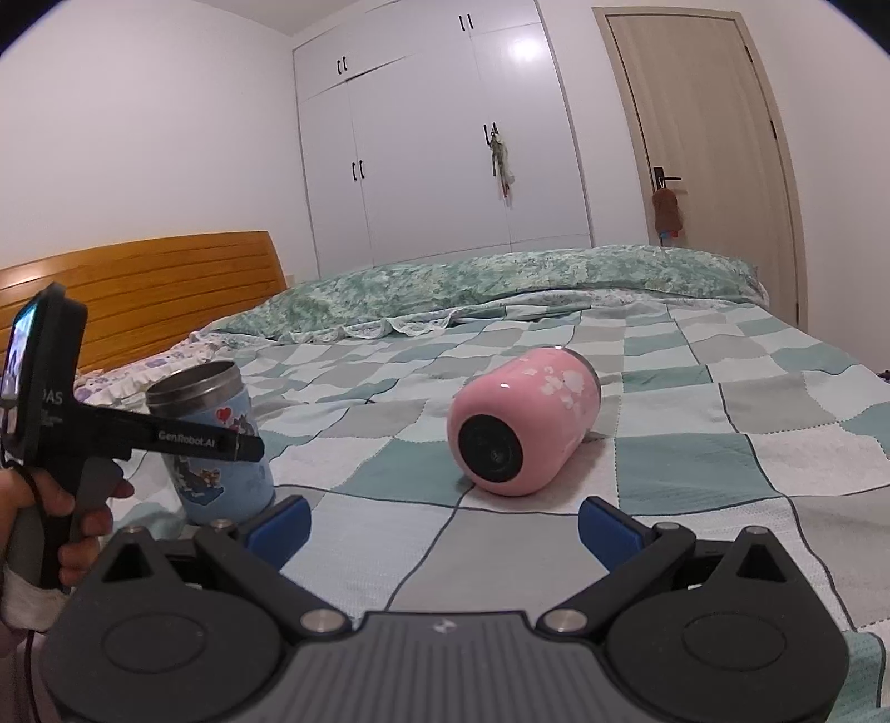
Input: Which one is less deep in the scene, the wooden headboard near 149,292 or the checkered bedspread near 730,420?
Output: The checkered bedspread.
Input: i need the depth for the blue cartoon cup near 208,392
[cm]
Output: 24.8 cm.
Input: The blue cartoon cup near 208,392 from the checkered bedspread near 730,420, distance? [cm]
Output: 39.3 cm.
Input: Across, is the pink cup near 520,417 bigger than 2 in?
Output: Yes.
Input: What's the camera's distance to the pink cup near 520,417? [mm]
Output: 239 mm.
